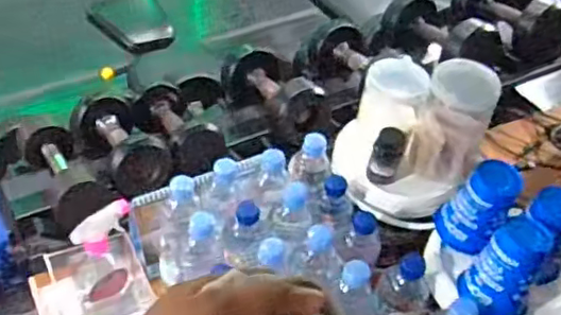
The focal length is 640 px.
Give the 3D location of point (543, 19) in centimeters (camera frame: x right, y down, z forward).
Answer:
(61.7, -32.4, 153.9)

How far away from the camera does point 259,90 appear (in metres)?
1.300

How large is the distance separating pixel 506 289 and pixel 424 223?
0.191m

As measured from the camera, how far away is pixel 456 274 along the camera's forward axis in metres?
0.868

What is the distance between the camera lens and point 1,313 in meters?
1.907

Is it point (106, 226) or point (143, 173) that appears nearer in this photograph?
point (106, 226)

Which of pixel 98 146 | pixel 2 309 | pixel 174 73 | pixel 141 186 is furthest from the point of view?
pixel 174 73

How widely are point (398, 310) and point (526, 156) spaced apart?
0.698 metres

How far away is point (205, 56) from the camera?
8.380 ft

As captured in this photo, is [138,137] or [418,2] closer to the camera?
[138,137]

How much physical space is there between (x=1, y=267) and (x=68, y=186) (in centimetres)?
109.6

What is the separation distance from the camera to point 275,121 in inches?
47.42

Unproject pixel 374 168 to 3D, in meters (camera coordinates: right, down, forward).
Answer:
(0.141, 0.016, 0.968)

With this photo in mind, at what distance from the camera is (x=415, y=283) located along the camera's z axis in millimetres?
870

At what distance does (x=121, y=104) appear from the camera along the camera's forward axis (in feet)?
3.851

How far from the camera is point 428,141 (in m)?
0.937

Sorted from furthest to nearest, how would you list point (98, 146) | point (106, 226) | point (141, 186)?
point (98, 146) > point (141, 186) > point (106, 226)

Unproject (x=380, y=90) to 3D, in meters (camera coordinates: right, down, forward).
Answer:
(0.149, -0.100, 0.963)

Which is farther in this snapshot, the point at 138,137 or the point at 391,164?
the point at 138,137

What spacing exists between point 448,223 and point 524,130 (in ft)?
2.251

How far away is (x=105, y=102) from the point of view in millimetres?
1174

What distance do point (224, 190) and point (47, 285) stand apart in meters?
0.340

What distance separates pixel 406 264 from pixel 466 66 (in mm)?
296
